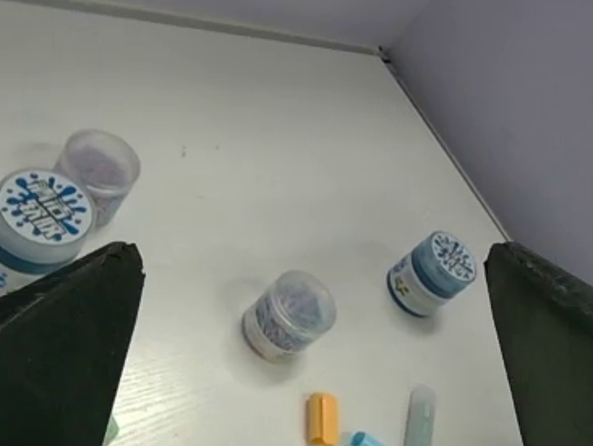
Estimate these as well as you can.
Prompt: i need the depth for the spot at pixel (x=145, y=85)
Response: Close to 637 millimeters.

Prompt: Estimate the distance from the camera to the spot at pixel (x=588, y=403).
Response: Depth: 89 millimeters.

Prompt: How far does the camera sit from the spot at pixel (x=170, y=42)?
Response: Around 702 millimeters.

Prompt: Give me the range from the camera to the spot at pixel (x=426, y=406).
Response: Approximately 576 millimeters.

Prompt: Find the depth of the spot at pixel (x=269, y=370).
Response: About 519 millimeters.

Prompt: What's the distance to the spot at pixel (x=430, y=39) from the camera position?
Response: Estimated at 999 millimeters.

